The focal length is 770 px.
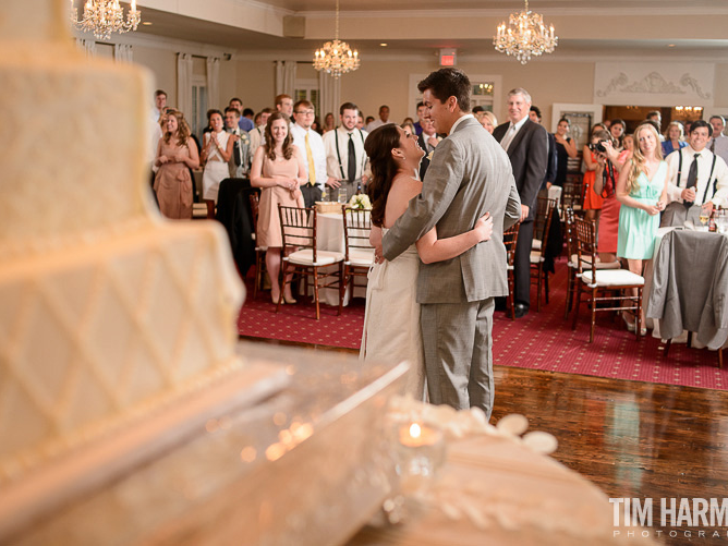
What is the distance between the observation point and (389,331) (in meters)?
3.31

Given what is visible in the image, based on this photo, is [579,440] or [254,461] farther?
[579,440]

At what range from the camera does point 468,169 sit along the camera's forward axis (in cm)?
309

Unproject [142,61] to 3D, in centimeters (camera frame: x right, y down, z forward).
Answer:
(-431, -411, 1497)

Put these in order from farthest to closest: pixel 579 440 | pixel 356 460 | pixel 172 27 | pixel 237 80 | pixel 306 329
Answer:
pixel 237 80
pixel 172 27
pixel 306 329
pixel 579 440
pixel 356 460

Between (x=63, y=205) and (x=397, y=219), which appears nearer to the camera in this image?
(x=63, y=205)

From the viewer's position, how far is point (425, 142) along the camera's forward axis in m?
8.17

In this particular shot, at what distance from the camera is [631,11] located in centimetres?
1333

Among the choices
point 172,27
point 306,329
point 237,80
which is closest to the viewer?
point 306,329

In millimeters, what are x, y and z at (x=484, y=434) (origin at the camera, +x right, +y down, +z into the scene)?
(255, 342, 1631)

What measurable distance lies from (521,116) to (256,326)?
292 cm

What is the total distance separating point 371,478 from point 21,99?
812 mm

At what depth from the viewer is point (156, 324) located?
109cm

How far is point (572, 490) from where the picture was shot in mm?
1383

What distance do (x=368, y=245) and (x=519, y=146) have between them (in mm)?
1559

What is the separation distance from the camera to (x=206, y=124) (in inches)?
697

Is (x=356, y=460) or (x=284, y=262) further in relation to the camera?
(x=284, y=262)

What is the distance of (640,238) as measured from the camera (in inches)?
240

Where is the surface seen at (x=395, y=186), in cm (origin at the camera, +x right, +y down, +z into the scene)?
(13, -37, 329)

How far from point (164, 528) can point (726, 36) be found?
14.5m

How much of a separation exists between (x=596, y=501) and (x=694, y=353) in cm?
497

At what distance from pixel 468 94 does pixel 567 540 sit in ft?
7.70

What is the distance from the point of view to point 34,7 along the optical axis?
1007mm
